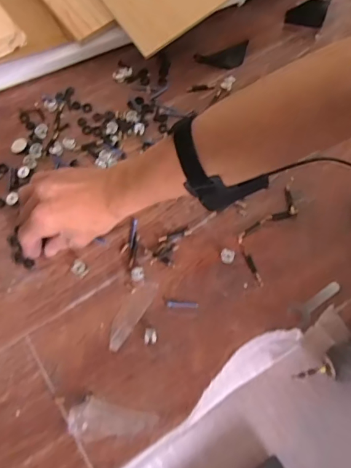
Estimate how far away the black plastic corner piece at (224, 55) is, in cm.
65.7
